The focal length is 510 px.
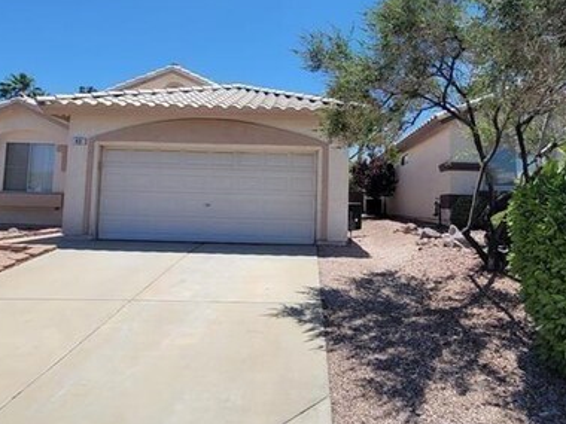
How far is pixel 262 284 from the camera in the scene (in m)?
8.22

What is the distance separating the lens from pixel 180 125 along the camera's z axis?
12.4m

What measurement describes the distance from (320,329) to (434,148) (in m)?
13.1

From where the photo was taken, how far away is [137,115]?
12691mm

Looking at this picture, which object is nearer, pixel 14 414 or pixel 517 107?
pixel 14 414

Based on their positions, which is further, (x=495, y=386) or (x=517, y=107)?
(x=517, y=107)

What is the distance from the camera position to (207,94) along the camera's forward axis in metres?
14.0

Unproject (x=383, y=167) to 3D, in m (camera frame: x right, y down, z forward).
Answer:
(4.79, -2.14, 23.70)

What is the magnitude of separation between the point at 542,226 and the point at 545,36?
223 centimetres

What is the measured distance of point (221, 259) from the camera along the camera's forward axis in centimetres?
1023

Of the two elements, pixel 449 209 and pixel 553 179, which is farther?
pixel 449 209

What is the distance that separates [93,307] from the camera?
23.2 ft

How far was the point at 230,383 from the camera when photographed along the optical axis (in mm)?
4847

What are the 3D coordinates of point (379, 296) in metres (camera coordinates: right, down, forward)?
(1.41, 1.23, 7.44)

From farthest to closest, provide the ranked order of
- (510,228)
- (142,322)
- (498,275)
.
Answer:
(498,275) > (142,322) > (510,228)

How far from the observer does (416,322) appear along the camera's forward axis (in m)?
6.30

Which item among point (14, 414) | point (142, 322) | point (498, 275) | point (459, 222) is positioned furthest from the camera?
point (459, 222)

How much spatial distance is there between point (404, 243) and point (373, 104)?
580 centimetres

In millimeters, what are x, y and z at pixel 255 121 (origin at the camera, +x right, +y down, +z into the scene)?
(-658, -2222, 12224)

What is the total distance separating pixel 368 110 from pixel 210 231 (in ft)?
19.2

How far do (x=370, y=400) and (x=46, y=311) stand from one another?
453 centimetres

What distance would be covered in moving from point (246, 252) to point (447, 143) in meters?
8.44

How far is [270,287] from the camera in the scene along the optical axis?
26.4ft
